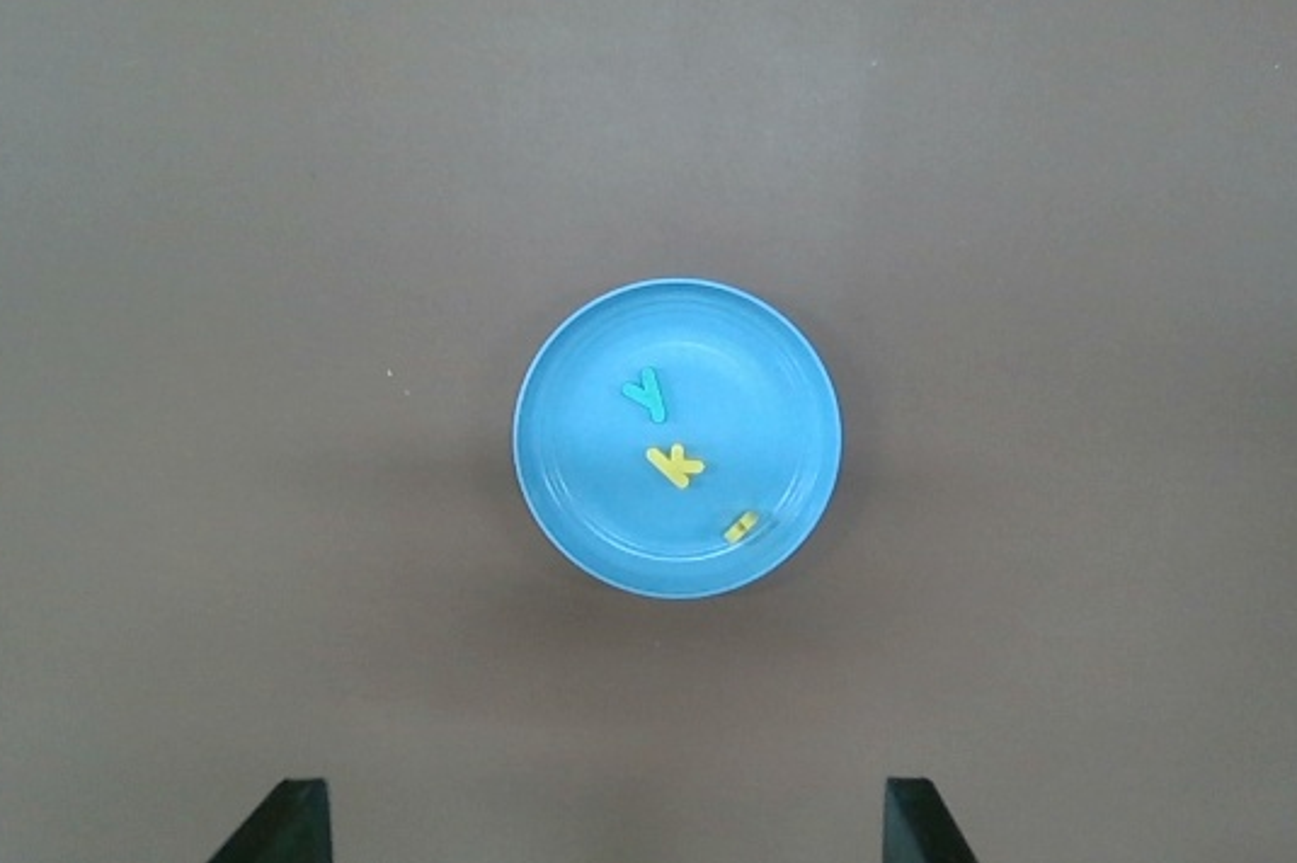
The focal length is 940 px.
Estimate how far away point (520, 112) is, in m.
0.551
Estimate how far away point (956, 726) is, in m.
0.631
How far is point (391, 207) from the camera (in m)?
0.562
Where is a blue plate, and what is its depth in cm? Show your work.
Position in the image: (675, 435)
Edges: (515, 438), (840, 438)
Span in pixels = 840 - 515 = 325 px
True span ≈ 19.6 cm
Distance = focal length · true span / span in pixels = 940 · 19.6 / 325 = 56.7 cm
